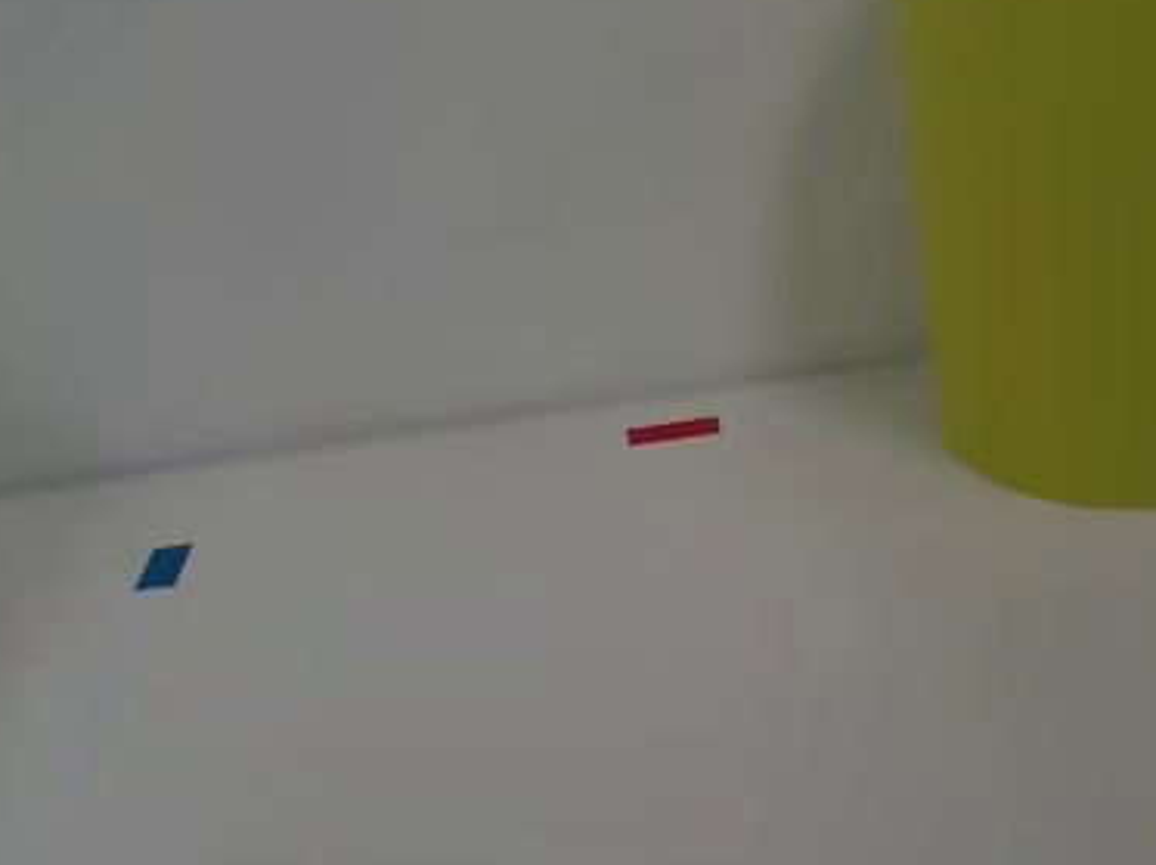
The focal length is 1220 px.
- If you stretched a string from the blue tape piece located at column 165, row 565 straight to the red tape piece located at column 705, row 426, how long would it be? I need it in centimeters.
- ~25.8 centimetres
